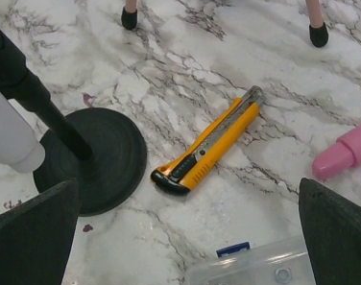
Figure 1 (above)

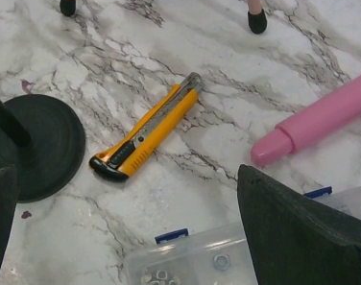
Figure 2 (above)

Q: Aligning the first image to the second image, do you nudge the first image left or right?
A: left
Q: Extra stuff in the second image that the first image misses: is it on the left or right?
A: right
